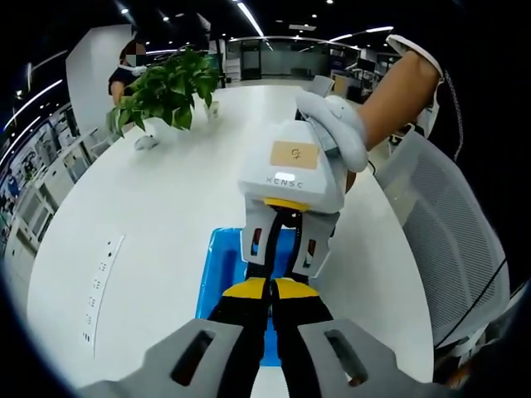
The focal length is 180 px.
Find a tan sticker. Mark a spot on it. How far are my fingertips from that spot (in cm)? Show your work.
Where the fingertips would meet: pixel (273, 281), depth ≈ 11.6 cm
Tan sticker: pixel (299, 155), depth ≈ 8.8 cm
Forward = object depth − fingertip depth = 8.8 − 11.6 = -2.8 cm
Right of the fingertips ≈ 1.3 cm
Down from the fingertips ≈ -8.2 cm
Distance = √(forward² + right² + down²) = √((-2.8)² + 1.3² + (-8.2)²) = 8.8 cm
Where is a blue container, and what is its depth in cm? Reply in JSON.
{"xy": [224, 271], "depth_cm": 22.8}
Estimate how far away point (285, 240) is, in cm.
23.3
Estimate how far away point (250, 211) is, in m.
0.159
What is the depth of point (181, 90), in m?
0.343
